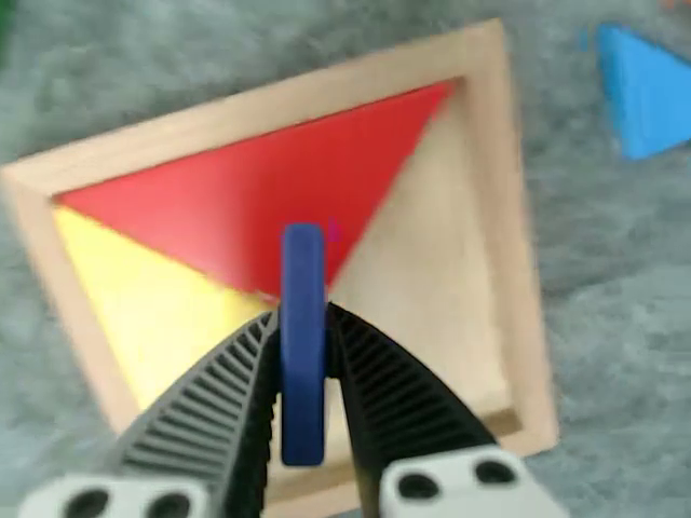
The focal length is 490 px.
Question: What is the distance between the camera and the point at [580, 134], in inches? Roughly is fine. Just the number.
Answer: 5

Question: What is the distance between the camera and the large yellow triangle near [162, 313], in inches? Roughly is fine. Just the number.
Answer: 5

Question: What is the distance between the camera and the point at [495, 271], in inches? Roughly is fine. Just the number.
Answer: 5

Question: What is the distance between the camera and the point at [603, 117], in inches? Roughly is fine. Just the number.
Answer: 5

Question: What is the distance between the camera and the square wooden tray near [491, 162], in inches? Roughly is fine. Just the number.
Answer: 5

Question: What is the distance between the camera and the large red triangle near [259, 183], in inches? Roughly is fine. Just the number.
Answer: 5

